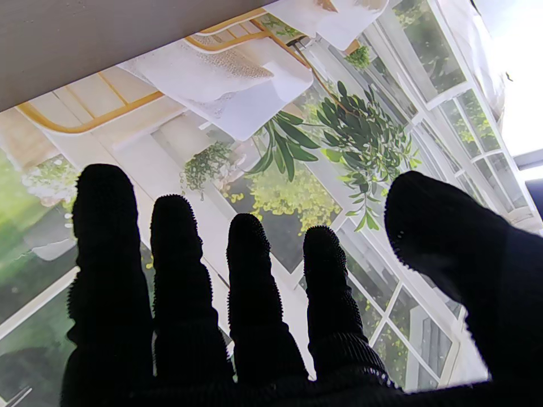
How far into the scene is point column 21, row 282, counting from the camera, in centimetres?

33.2

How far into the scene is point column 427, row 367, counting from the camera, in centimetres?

59.0

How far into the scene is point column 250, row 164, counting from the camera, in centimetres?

51.9

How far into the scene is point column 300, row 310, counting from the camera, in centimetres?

49.2

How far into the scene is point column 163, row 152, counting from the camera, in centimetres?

45.0

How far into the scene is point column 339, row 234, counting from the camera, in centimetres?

57.5

